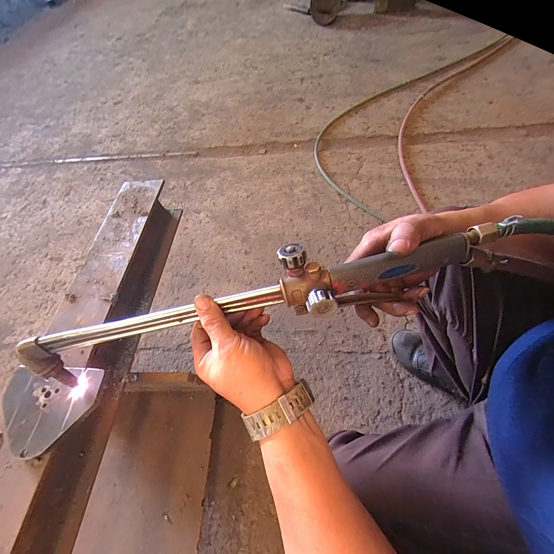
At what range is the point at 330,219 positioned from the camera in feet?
3.131

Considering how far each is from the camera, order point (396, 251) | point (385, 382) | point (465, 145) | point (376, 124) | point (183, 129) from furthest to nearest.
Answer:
point (183, 129)
point (376, 124)
point (465, 145)
point (385, 382)
point (396, 251)

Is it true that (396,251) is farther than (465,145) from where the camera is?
No

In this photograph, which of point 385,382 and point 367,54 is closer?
point 385,382

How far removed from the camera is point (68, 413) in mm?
324

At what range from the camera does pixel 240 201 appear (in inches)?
41.96

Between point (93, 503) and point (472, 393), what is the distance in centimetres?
75.0

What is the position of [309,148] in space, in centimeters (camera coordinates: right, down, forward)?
(14.9, -59.7, 116.0)

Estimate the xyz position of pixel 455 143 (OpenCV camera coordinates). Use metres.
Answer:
(0.718, -0.538, 1.003)

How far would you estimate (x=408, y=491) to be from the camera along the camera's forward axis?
28.0 cm

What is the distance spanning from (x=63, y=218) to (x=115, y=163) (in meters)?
0.379

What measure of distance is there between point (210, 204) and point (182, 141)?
1.686 feet

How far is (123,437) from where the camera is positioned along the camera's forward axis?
538mm

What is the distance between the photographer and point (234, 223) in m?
1.009

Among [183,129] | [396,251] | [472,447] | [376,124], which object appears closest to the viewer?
[396,251]

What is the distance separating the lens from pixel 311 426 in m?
0.245

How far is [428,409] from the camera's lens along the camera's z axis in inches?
24.83

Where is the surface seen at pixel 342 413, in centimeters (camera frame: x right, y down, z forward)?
(17.2, 35.6, 65.2)

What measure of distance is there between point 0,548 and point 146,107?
187.7 centimetres

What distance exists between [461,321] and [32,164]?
1949 mm

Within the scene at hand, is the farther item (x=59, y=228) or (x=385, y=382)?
(x=59, y=228)

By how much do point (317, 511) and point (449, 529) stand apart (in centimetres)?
16.7

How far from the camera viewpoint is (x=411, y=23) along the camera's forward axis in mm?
1122
